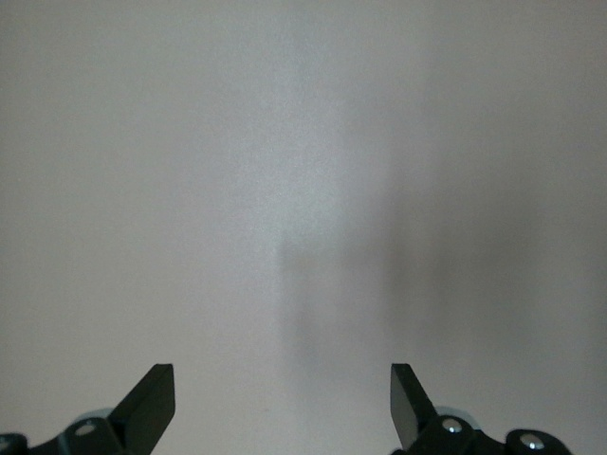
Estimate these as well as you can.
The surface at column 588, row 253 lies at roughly 10.2 in from the camera.
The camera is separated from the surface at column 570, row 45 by 9.9 in.
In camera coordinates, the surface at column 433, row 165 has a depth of 10.6 in.
